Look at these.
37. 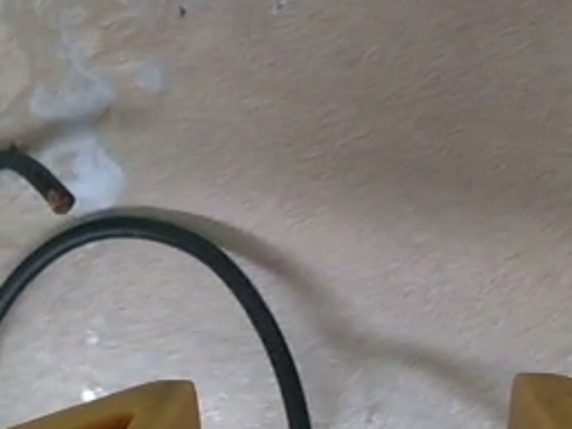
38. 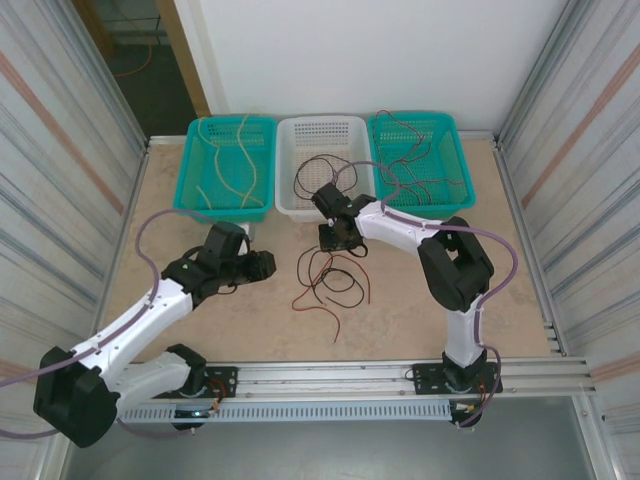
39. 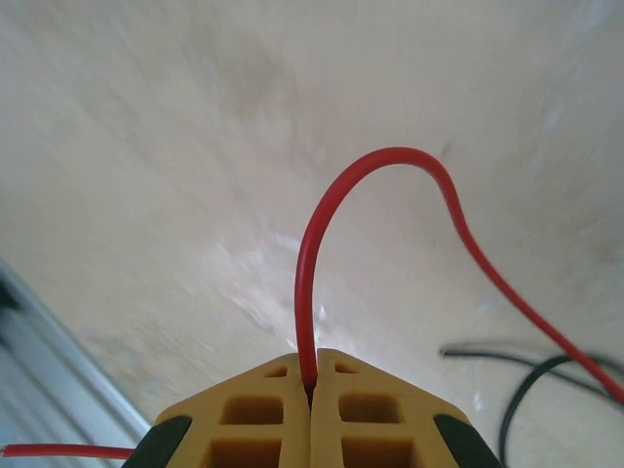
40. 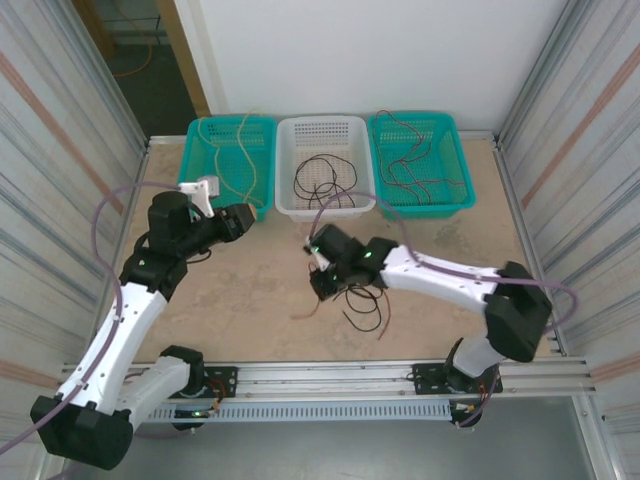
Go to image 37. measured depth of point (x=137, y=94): 13 centimeters
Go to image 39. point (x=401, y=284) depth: 19 centimeters
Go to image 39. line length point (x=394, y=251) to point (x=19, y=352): 27 centimeters
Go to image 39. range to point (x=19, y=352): 27 centimeters
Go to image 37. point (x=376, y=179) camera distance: 13 centimeters
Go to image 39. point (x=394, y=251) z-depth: 19 centimeters
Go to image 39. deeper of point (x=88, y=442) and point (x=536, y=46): Point (x=88, y=442)
